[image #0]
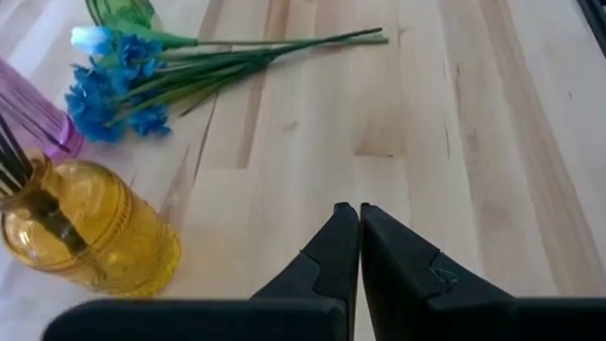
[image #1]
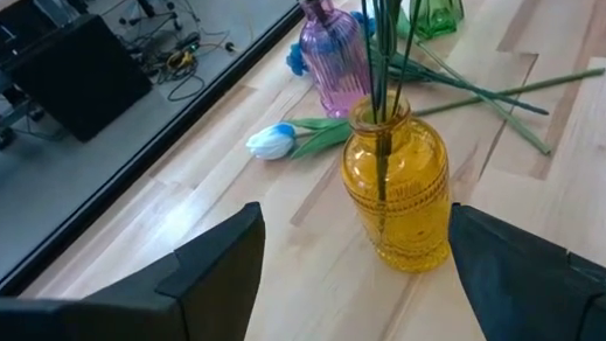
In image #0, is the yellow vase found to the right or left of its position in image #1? Left
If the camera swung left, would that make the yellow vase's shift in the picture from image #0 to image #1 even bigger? Yes
